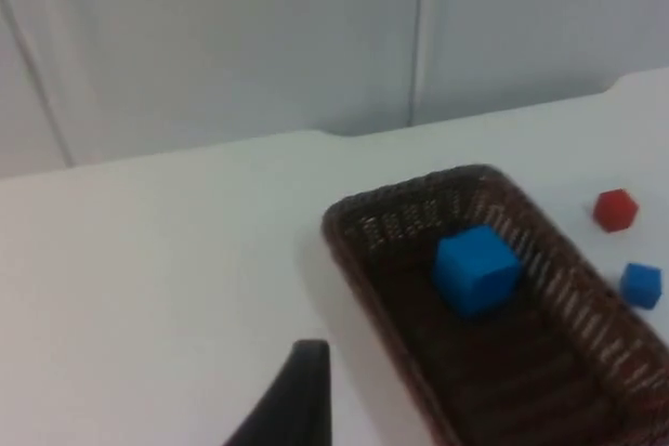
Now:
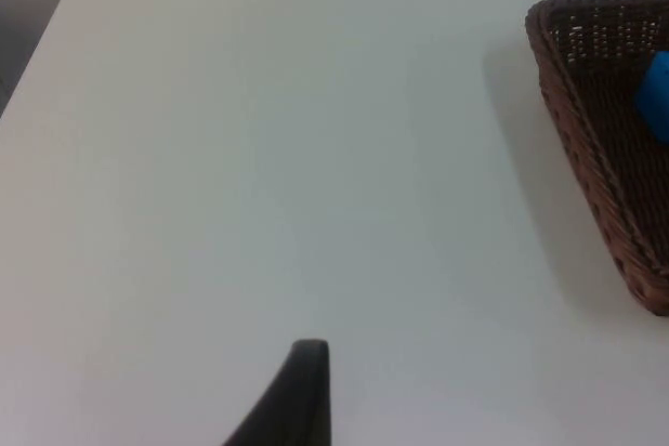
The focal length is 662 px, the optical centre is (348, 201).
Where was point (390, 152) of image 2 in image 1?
[218, 383]
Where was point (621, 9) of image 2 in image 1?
[403, 197]
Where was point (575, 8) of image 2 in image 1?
[362, 206]
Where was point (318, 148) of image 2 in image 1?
[143, 398]
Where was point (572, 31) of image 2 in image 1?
[366, 224]
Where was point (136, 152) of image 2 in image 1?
out of view
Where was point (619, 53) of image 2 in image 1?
[411, 232]
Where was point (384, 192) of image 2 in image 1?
[219, 433]
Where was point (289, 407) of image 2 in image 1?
on the gripper
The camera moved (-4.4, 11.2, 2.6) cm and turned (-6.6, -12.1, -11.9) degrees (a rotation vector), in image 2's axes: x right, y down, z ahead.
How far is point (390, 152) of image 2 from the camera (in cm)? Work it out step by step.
In image 1: (218, 383)
Lens distortion: small
Without the rotation = (218, 383) rotated by (6.6, 12.1, 11.9) degrees = (335, 285)
Disparity in y = 285 - 152 = 133 px
Pixels from centre = 285 - 201 = 84 px
Depth = (focal length * move down - pixels from centre * move ahead) / disparity = (662 * 11.2 - 84 * 2.6) / 133 = (7414.4 - 218.4) / 133 = 7196 / 133 = 54.1 cm
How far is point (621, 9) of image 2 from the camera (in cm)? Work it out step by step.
In image 1: (403, 197)
Lens distortion: small
Without the rotation = (403, 197) rotated by (6.6, 12.1, 11.9) degrees = (556, 146)
Disparity in y = 146 - 9 = 137 px
Pixels from centre = 146 - 201 = -55 px
Depth = (focal length * move down - pixels from centre * move ahead) / disparity = (662 * 11.2 - (-55) * 2.6) / 137 = (7414.4 - (-143)) / 137 = 7557.4 / 137 = 55.2 cm
